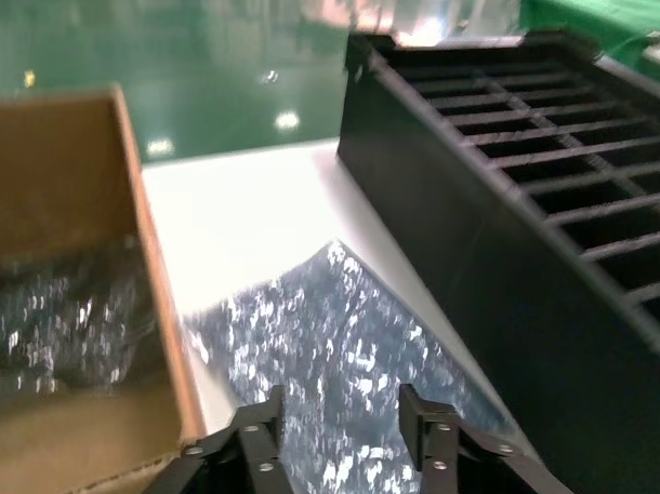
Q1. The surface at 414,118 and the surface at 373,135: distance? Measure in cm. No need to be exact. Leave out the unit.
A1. 9

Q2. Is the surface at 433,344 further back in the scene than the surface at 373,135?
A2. no

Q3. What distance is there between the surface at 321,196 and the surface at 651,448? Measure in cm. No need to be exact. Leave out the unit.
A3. 37

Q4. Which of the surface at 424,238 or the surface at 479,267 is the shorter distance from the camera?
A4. surface at 479,267

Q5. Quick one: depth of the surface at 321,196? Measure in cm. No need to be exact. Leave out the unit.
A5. 51

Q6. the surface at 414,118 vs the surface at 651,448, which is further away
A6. surface at 414,118

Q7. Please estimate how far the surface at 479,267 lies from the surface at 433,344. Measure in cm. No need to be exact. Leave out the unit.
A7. 8

